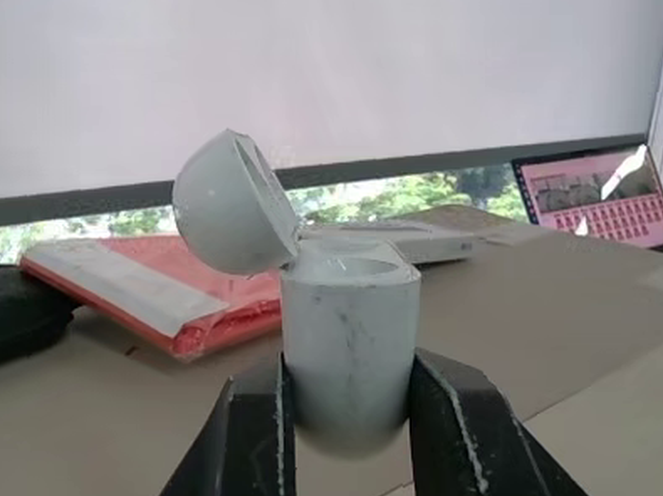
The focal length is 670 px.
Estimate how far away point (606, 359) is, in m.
0.439
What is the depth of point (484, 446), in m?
0.071
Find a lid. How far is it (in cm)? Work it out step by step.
Position in the image: (237, 223)
Endpoints: (197, 153), (267, 271)
Size in the image = sqrt((267 - 197)^2 + (271 - 153)^2) = 137 px
Real size ≈ 2.0 cm
Depth = focal length * real size / size in the image = 670 * 2.0 / 137 = 9.8 cm
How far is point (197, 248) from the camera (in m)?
0.098
